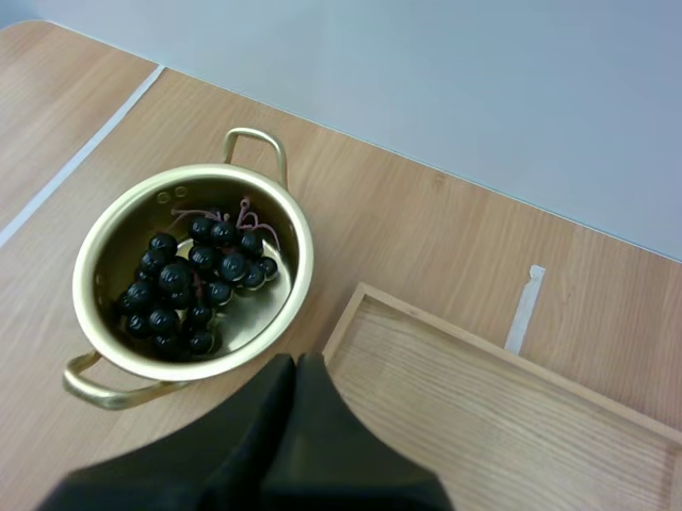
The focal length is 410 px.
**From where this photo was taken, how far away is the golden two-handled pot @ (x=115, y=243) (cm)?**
30.0

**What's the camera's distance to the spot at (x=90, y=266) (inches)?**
11.1

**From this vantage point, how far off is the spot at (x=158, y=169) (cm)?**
40.4

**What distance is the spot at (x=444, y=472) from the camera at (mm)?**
281

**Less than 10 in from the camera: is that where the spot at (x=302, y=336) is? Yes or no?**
no

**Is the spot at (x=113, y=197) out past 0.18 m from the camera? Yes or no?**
yes

